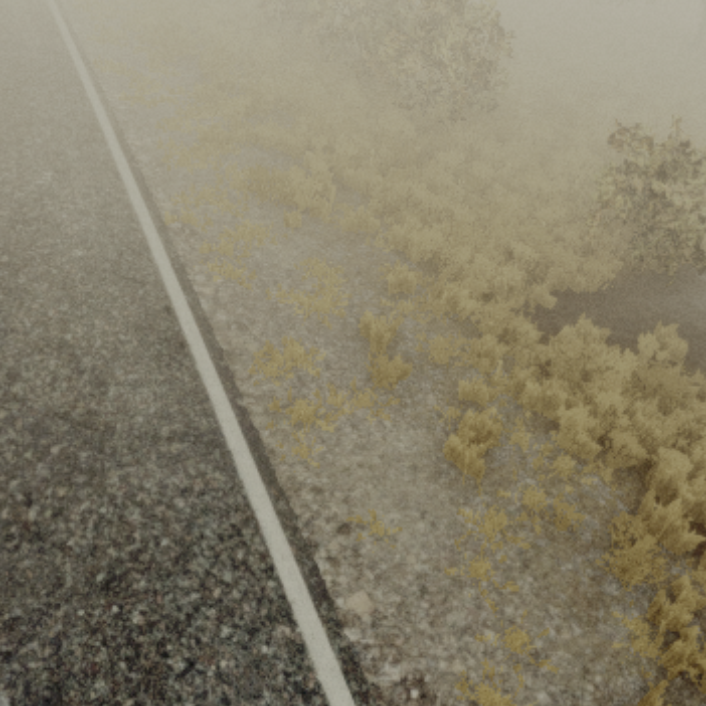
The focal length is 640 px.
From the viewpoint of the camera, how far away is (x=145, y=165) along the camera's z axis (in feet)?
36.1

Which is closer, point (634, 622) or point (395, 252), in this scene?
point (634, 622)

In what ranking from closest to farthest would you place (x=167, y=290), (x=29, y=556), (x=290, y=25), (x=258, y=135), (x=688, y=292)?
(x=29, y=556), (x=167, y=290), (x=688, y=292), (x=258, y=135), (x=290, y=25)

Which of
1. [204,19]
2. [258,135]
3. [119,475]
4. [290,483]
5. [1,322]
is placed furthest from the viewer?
[204,19]

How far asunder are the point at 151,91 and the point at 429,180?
5.93 m

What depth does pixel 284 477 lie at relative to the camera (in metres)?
6.00

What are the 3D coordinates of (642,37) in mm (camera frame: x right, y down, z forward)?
(12930, -13920, 28300)

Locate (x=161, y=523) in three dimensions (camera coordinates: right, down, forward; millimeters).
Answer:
(-1500, 1383, 5255)

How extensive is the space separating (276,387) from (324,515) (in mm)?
1820

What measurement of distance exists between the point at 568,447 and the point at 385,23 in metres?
12.3

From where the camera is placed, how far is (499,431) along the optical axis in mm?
6418

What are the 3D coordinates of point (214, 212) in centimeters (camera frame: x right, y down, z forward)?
(-201, -207, 1008)

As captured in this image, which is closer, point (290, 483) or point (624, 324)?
point (290, 483)

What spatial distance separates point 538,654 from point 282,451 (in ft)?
9.66

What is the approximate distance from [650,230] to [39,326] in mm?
9473

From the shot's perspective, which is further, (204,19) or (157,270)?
(204,19)

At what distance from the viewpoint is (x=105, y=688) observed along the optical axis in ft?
13.7

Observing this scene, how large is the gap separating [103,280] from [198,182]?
11.6ft

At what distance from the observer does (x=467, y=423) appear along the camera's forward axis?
662 centimetres

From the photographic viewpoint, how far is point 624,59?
74.1 feet

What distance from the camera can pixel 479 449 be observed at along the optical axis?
628 cm

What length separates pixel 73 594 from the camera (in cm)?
467

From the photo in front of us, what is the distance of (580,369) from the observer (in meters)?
7.82
